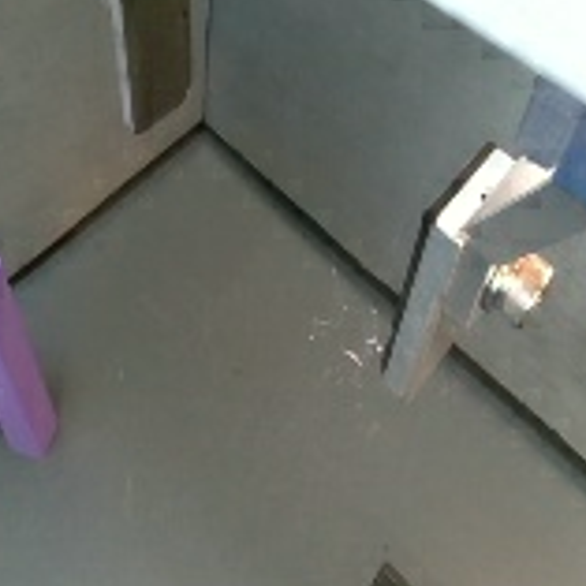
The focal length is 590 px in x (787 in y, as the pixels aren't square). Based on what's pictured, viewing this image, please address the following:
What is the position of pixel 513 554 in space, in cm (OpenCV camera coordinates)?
(10.9, 9.8, 29.9)

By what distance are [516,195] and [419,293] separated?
2.6 cm

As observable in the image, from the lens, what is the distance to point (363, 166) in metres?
0.376

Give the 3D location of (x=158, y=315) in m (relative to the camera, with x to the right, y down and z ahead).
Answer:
(-0.082, 0.010, 0.352)

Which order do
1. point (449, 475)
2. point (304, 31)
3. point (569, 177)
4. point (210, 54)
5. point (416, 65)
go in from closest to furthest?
point (569, 177), point (449, 475), point (416, 65), point (304, 31), point (210, 54)

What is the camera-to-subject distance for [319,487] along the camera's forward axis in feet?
1.007

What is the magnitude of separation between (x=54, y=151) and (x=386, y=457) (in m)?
0.248

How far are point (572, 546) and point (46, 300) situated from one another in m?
0.311

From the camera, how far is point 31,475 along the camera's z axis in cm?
29.3

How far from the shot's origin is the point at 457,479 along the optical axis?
1.040 feet

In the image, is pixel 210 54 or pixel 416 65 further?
pixel 210 54

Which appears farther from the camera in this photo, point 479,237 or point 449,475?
point 449,475

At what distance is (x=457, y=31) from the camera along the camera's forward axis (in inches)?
14.05

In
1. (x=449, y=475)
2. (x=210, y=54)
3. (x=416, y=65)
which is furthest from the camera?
(x=210, y=54)

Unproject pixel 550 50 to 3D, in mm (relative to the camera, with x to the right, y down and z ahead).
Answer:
(30, -21, 72)

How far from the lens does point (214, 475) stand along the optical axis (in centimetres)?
30.3

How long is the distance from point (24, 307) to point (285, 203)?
0.179m

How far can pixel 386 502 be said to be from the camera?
0.306m

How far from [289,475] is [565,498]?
145mm

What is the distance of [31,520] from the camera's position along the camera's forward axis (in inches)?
11.07

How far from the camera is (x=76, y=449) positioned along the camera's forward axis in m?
0.303

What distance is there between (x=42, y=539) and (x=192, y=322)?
4.96 inches

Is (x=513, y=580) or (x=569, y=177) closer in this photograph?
(x=569, y=177)
